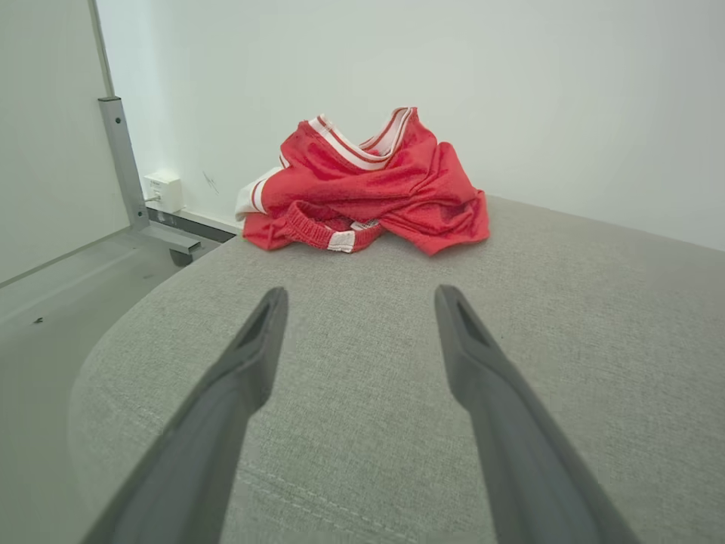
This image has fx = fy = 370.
Prompt: Depth estimate for the spot at (599, 460), please. In centimeters, please. Reply in plain English.
Response: The spot at (599, 460) sits 20.0 cm from the camera.

Prompt: Depth estimate for the spot at (183, 122), please. In centimeters, please. Reply in plain English.
Response: The spot at (183, 122) sits 90.7 cm from the camera.

Prompt: Depth estimate for the spot at (356, 515), please. In centimeters, please. Reply in plain English.
Response: The spot at (356, 515) sits 17.9 cm from the camera.

Prompt: Depth estimate for the spot at (658, 415), please. In centimeters, please. Reply in plain English.
Response: The spot at (658, 415) sits 22.0 cm from the camera.

